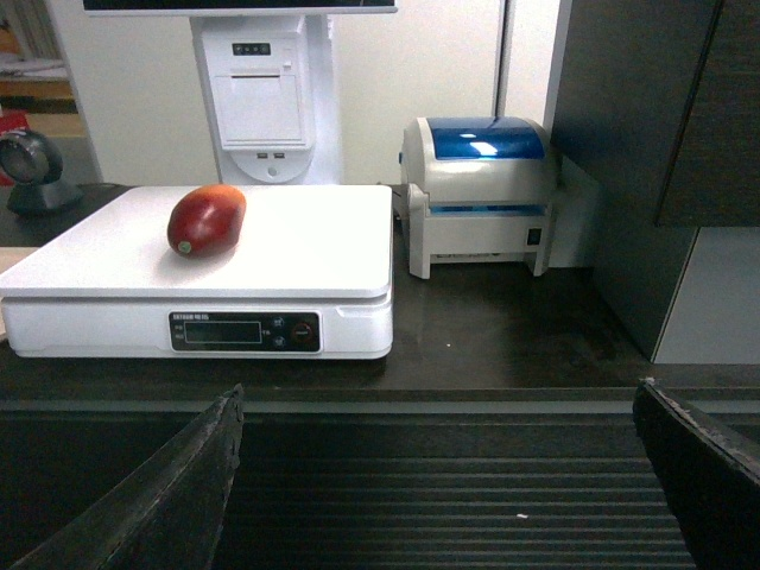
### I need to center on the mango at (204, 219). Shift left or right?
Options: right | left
left

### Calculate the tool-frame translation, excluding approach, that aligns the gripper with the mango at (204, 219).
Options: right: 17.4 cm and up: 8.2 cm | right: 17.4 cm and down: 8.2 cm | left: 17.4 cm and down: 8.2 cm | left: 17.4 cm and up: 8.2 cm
left: 17.4 cm and down: 8.2 cm

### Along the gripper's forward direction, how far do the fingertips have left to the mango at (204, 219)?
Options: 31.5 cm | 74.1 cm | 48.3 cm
31.5 cm

